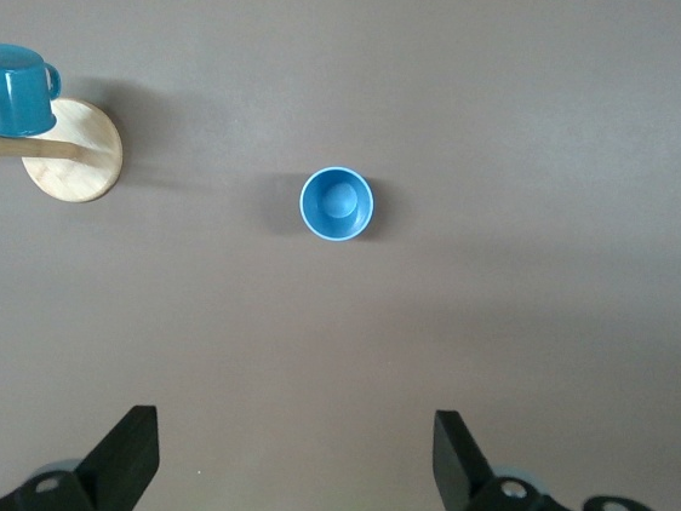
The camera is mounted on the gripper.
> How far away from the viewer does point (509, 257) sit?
609 mm
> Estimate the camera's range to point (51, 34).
569 mm
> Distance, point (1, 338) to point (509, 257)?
701 mm
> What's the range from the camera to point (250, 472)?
666 mm
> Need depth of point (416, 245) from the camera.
608 mm
